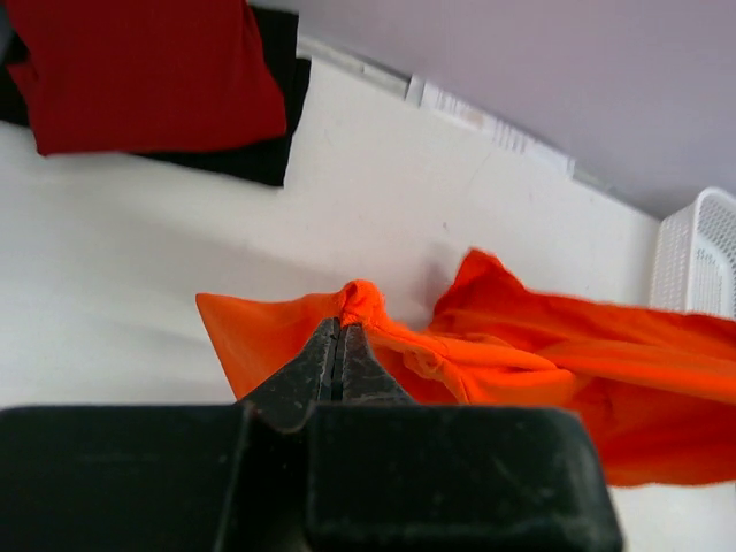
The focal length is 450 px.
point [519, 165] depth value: 70 cm
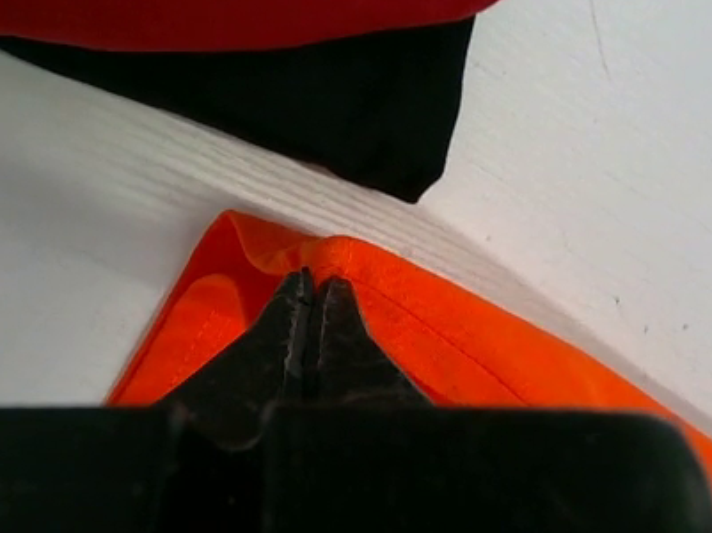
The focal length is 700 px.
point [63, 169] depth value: 19 cm
